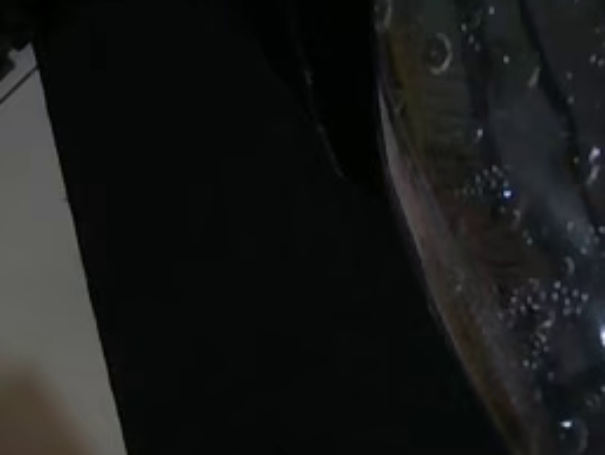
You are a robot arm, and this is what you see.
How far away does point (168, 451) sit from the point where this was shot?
roughly 77.1 centimeters
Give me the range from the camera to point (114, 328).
roughly 79.8 centimeters
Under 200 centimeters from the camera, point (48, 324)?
yes
